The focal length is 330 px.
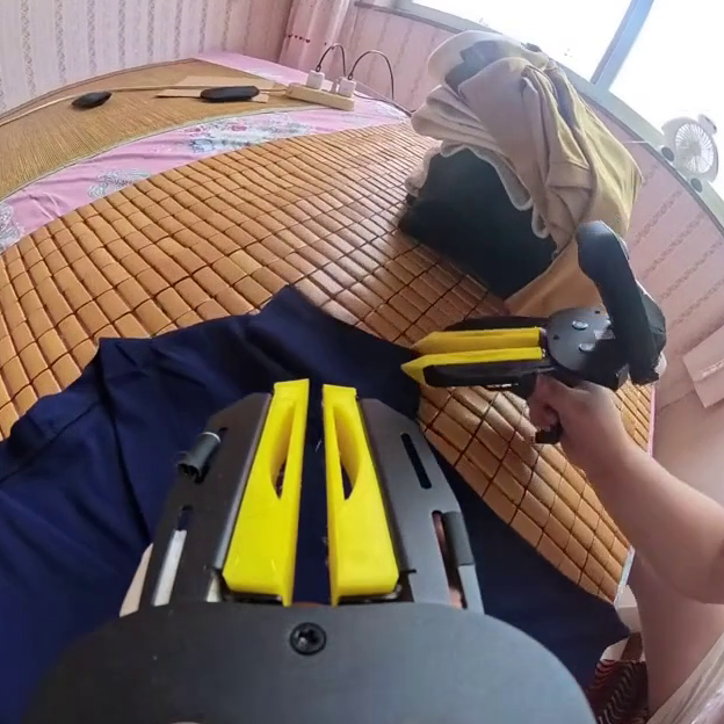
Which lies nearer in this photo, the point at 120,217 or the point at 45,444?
the point at 45,444

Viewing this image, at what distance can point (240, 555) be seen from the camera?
0.193ft

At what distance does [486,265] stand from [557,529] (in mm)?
339

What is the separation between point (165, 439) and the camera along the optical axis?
0.221 m

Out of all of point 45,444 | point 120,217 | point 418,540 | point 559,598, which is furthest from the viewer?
point 120,217

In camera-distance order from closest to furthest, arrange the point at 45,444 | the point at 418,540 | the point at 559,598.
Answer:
1. the point at 418,540
2. the point at 45,444
3. the point at 559,598

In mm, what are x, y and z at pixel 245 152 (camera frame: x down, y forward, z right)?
(-388, 505, -202)

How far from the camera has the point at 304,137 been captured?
0.603m

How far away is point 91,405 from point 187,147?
52.1 cm

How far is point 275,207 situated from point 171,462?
371 mm

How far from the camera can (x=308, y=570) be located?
202 mm

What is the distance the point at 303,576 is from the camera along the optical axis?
0.198m

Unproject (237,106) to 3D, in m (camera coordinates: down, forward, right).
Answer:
(-0.660, 0.647, -0.294)

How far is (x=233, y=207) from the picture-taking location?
15.99 inches

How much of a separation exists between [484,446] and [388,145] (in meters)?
0.717

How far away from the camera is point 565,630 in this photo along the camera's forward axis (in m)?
0.220

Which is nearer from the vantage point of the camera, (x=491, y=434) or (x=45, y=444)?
(x=45, y=444)

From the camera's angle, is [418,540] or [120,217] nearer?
[418,540]

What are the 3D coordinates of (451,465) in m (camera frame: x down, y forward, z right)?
(0.095, 0.289, 0.085)

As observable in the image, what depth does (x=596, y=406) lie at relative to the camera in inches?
9.02

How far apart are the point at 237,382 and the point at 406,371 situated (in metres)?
0.153

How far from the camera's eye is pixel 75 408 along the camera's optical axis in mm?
201

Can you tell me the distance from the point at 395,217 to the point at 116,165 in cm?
49.1
